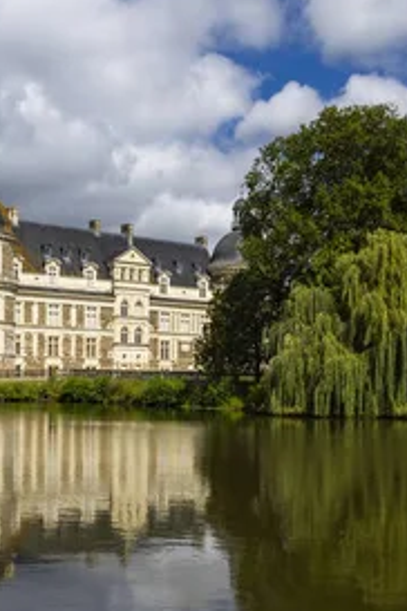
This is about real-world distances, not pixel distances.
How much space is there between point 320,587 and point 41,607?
95.5 inches

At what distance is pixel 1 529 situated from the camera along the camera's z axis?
11214 millimetres

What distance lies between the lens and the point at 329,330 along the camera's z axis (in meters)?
35.5

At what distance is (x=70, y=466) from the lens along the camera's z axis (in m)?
18.7

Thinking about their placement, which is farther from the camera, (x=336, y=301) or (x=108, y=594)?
(x=336, y=301)

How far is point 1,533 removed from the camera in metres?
10.9

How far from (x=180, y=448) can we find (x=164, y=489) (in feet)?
25.8

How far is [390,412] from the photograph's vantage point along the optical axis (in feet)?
115

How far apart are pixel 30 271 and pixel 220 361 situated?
36785 mm

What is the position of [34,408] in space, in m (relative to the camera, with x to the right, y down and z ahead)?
(-8.82, 5.39, 49.67)

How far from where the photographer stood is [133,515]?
40.4ft

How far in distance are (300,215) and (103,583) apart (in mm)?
33162

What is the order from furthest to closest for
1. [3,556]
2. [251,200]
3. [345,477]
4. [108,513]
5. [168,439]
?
[251,200], [168,439], [345,477], [108,513], [3,556]

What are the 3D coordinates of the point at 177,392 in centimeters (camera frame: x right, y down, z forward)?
(-127, 431, 4689)

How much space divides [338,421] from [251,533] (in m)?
23.4

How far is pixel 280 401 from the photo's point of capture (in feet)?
114

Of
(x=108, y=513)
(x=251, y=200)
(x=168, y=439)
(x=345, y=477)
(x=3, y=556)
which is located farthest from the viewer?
(x=251, y=200)

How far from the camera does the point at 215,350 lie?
46.0 m

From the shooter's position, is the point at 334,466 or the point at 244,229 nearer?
the point at 334,466

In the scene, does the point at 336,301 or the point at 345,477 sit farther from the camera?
the point at 336,301

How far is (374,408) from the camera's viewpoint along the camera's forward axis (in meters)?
34.1

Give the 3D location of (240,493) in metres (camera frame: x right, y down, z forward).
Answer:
(0.57, 2.89, 14.54)

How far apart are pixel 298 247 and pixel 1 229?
1490 inches
